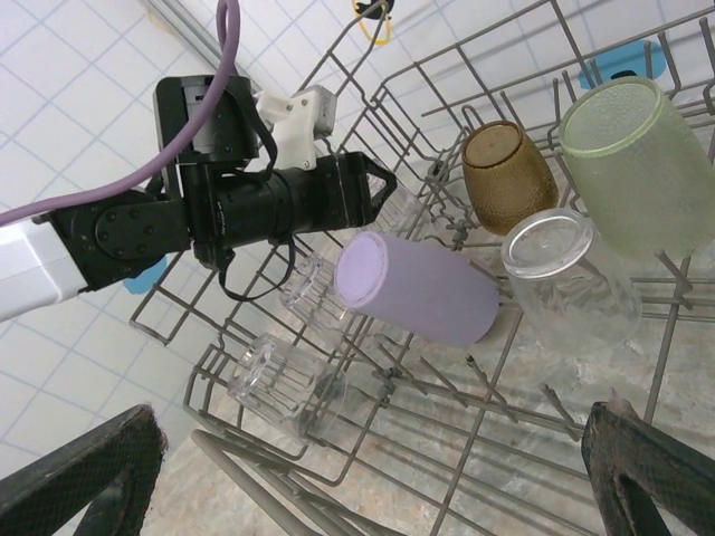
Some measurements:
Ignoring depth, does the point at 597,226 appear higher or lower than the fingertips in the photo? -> higher
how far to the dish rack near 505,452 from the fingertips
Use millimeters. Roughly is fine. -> 285 mm
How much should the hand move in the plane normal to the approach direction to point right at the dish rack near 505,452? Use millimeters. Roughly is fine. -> right: 107 mm; down: 202 mm
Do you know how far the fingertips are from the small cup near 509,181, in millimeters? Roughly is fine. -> 291 mm
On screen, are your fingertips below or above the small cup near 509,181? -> below
